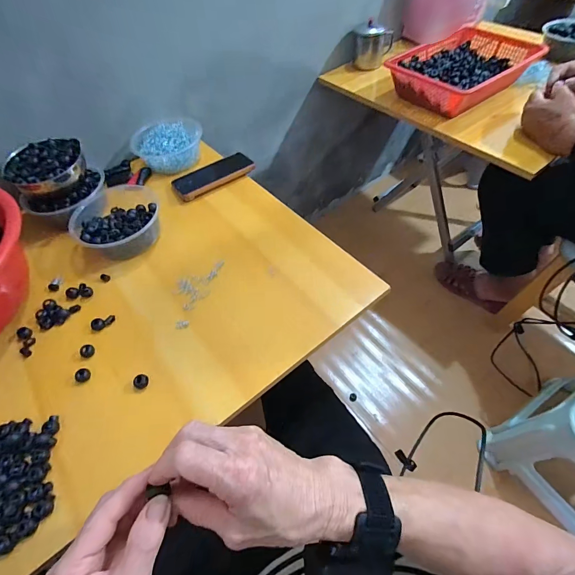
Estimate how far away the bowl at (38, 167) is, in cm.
58.5
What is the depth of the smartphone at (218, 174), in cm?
67.3
